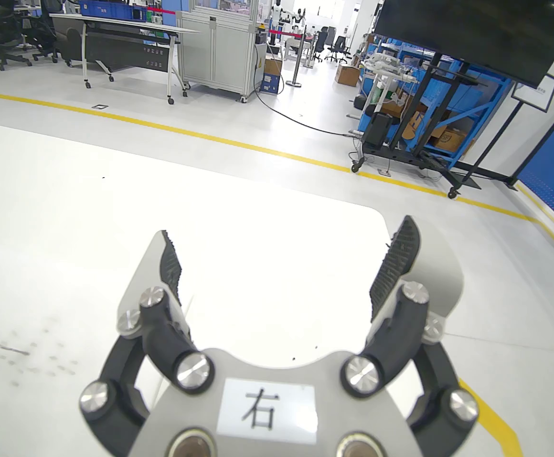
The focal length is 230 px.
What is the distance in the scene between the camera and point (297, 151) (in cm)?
218.2

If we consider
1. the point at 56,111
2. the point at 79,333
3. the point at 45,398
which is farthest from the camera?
the point at 56,111

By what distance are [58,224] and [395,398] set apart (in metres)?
0.527

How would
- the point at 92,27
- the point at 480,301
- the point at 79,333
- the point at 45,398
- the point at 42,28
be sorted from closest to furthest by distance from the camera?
the point at 45,398, the point at 79,333, the point at 480,301, the point at 92,27, the point at 42,28

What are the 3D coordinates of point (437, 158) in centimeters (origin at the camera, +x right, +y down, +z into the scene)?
(156.3, -68.3, 218.6)

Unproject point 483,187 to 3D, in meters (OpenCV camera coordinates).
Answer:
(2.108, -0.412, 2.279)

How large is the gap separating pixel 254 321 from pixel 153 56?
3.102 m

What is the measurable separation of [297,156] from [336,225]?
1.778 meters

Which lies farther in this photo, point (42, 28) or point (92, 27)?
point (42, 28)

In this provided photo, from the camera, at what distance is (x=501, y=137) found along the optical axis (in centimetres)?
214.5

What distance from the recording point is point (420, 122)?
2.422 meters

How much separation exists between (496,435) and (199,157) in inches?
88.71

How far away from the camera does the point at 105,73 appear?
9.077 ft

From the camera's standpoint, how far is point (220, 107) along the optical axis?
2.594m

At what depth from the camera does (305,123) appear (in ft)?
8.931

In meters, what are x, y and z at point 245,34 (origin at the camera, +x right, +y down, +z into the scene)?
(-0.345, -2.233, 2.424)

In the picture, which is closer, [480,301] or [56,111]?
[480,301]

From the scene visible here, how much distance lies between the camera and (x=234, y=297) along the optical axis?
31.4 centimetres

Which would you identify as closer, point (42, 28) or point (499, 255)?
point (499, 255)

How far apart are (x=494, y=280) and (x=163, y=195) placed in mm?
1884

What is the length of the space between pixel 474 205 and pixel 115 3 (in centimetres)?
390.2

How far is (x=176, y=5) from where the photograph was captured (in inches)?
172.90

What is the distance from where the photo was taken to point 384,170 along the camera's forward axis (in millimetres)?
2209
